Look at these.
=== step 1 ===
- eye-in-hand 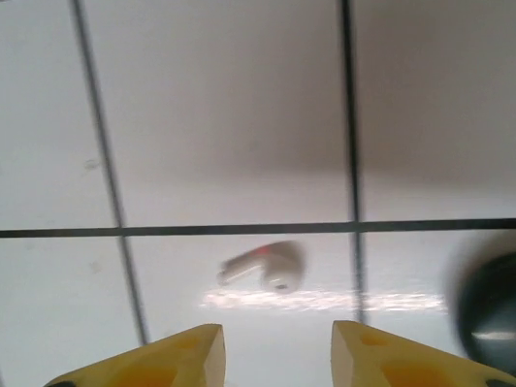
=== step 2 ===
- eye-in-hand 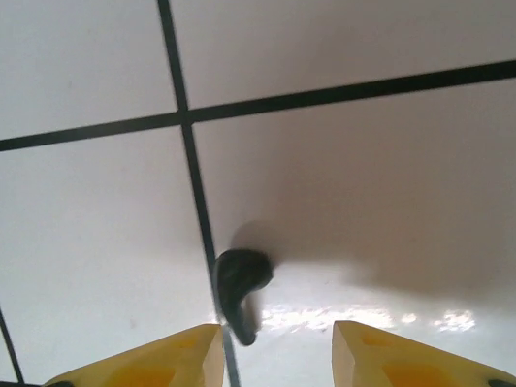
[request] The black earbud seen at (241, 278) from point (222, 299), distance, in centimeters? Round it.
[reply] ~1 cm
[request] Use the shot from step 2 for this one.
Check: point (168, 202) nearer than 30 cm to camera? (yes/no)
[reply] Yes.
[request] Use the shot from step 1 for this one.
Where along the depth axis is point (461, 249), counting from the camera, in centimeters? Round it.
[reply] Looks like 13 cm.
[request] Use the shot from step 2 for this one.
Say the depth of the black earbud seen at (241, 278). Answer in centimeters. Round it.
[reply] Estimated at 11 cm.
